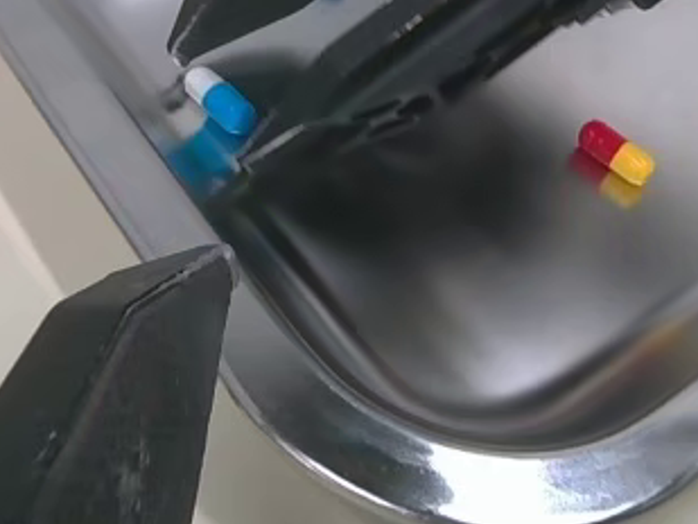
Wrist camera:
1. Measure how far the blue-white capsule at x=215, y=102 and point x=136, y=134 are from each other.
About 3.4 centimeters
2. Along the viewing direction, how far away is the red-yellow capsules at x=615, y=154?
About 18.4 centimeters
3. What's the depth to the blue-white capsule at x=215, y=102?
About 18.6 centimeters
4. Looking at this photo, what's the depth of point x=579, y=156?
About 19.0 centimeters
